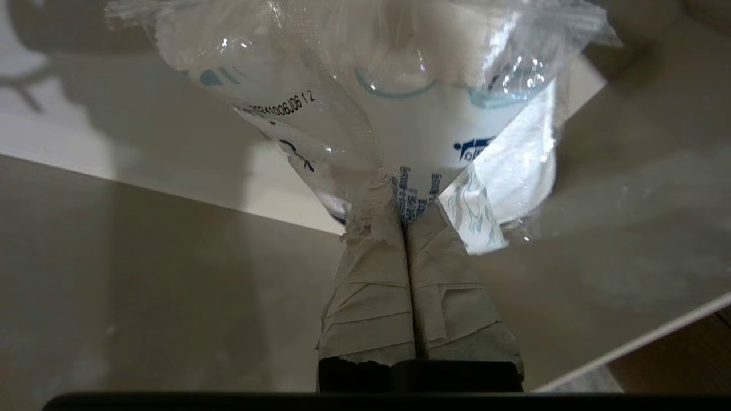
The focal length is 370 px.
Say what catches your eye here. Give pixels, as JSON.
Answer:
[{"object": "tissue pack", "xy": [400, 114]}]

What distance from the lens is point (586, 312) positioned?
0.230m

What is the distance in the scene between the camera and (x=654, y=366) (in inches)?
19.57

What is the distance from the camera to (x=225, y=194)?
257 millimetres

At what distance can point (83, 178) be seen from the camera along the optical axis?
0.211 metres

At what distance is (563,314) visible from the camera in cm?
24.2
